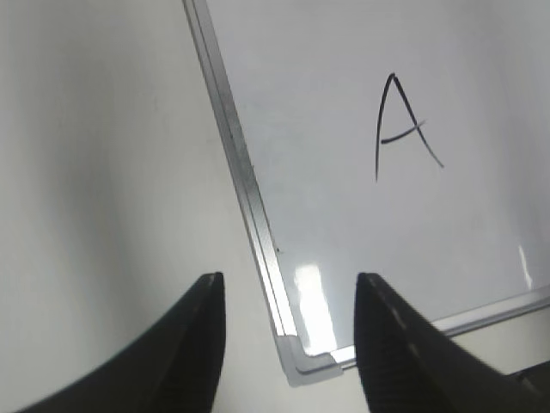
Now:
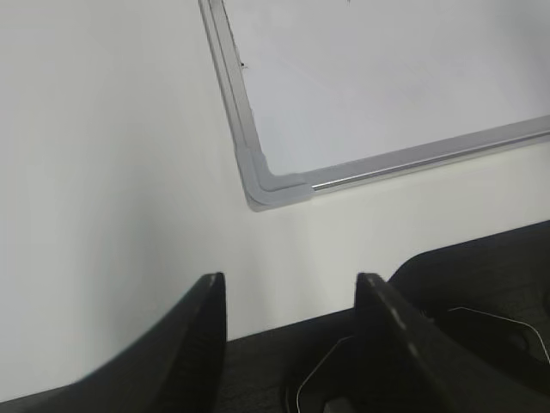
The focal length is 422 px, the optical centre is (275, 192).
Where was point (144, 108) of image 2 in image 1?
hidden
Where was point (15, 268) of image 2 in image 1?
out of view
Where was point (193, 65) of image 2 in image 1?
[232, 251]
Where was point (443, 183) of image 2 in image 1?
hidden
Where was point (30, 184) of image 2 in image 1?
hidden
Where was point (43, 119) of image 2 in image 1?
[97, 313]
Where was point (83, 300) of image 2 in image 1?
out of view
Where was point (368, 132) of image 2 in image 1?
hidden
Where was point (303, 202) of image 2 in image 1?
[333, 377]
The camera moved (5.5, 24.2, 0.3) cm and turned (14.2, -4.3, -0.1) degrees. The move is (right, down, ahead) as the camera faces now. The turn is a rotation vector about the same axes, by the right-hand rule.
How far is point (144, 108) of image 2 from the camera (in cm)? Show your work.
Match in image 1: hidden, so can't triangulate
Depth ≈ 33.1 cm
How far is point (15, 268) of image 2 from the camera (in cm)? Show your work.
Match in image 1: out of view, so can't triangulate
Depth ≈ 29.8 cm
